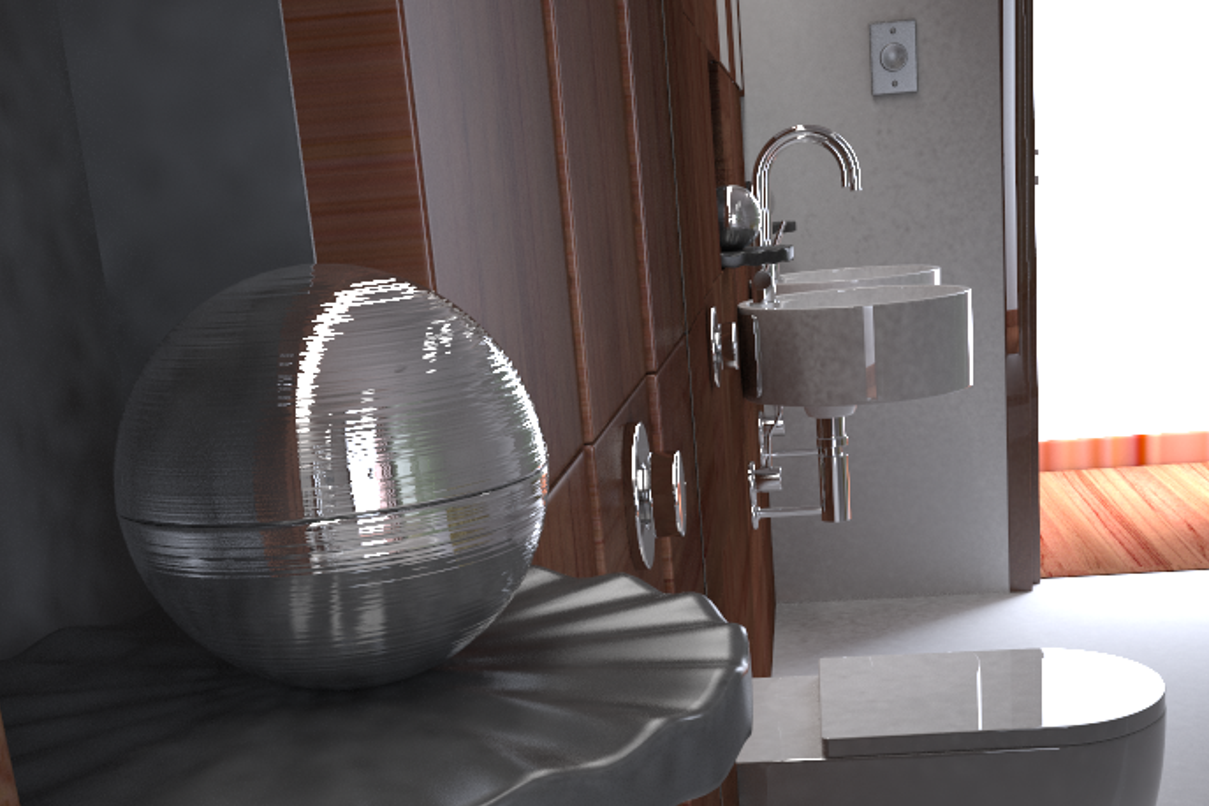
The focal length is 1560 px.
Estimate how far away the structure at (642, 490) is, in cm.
103.0
